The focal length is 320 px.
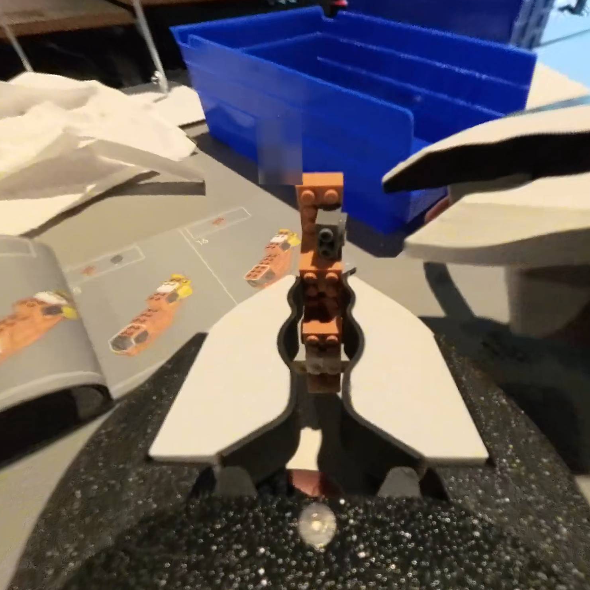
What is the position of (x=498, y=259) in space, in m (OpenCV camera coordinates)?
(0.061, -0.010, 0.091)

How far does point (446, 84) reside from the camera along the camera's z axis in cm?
34.7

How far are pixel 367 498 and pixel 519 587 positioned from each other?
2.2cm

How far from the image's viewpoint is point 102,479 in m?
0.06

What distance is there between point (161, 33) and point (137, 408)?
1977 mm

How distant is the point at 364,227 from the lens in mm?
286

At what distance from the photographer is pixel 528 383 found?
7.16 inches

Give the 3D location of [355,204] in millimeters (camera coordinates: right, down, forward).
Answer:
(57, -80, 284)

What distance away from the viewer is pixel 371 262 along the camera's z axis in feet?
0.84

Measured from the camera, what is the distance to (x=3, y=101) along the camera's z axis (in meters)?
0.31

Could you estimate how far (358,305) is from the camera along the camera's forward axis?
105 mm

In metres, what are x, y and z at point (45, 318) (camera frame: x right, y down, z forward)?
(-0.131, 0.013, 0.184)

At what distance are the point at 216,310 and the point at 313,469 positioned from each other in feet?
0.39

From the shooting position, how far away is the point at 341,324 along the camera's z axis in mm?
126

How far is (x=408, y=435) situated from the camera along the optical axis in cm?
6.3
